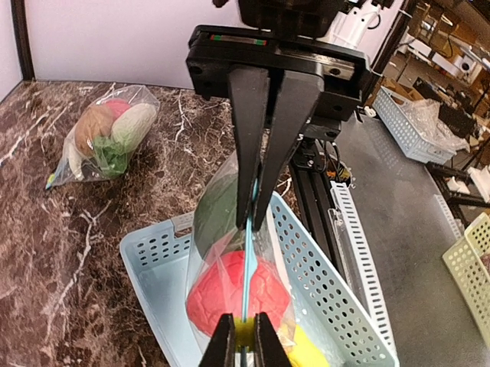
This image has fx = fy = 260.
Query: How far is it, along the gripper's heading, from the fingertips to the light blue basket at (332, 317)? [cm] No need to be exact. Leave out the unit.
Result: 14
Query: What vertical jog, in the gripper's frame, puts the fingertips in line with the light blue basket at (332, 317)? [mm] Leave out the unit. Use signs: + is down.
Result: +193
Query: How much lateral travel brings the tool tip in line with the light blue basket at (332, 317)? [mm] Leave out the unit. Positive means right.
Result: +120
